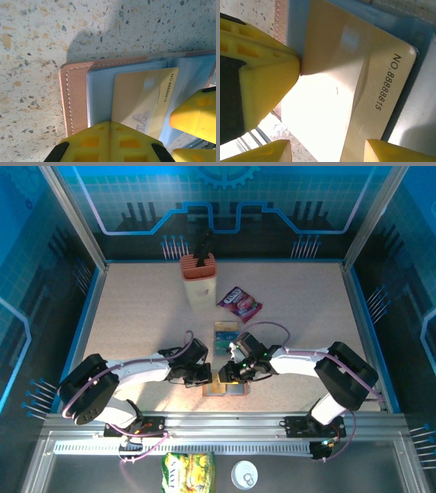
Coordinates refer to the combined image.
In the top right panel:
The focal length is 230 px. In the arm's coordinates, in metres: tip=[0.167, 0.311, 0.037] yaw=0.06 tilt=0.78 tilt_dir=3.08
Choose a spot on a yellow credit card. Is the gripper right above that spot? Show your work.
Yellow credit card: pixel (347, 98)
Spot straight below the gripper: (354, 132)
Error right in the image ≈ -0.004 m
Error up in the image ≈ 0.015 m
Image right, in the arm's axes = (cos(yaw), sin(yaw)) = (cos(0.06), sin(0.06)) = (0.998, 0.060)
Image up, in the arm's axes = (-sin(yaw), cos(yaw)) = (-0.060, 0.998)
Move = error right · image right + error up · image up = -0.004 · (0.998, 0.060) + 0.015 · (-0.060, 0.998) = (-0.005, 0.015) m
New position = tip + move = (0.167, 0.311) + (-0.005, 0.015) = (0.162, 0.326) m
Length of the move = √((-0.005)² + 0.015²) = 0.016 m
Lined up (within 0.02 m)? 0.016 < 0.02, so yes
